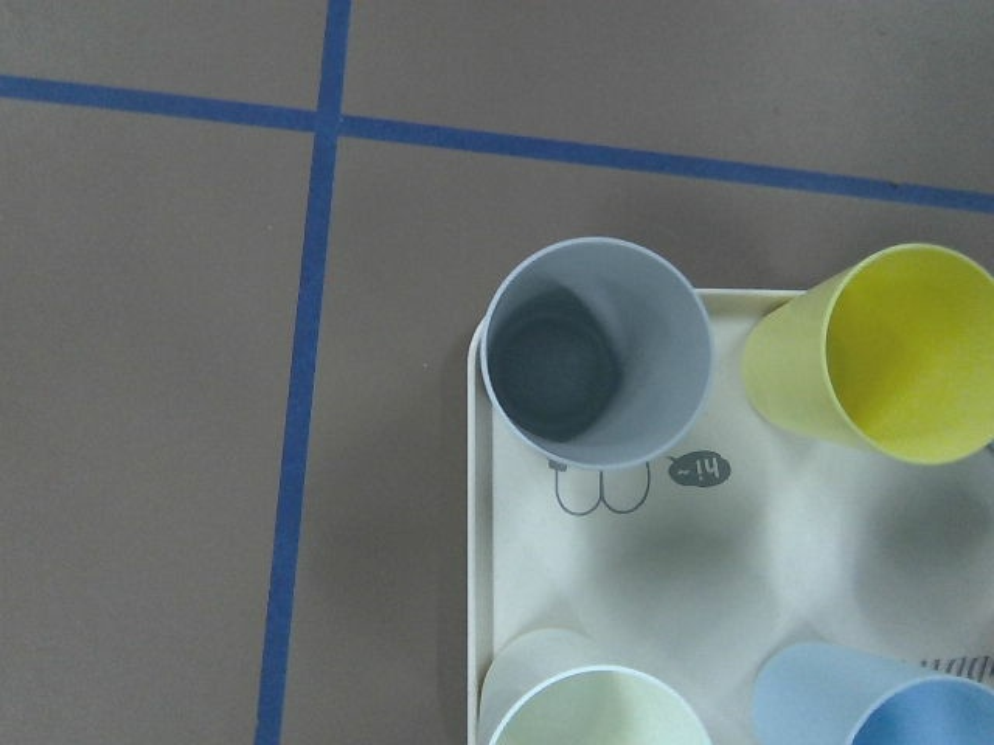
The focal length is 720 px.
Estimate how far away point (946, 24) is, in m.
0.35
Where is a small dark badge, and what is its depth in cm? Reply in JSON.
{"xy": [702, 466], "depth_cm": 31.9}
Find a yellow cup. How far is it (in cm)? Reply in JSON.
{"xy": [875, 360], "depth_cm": 31.3}
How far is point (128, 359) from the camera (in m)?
0.29
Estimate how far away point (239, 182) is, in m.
0.30
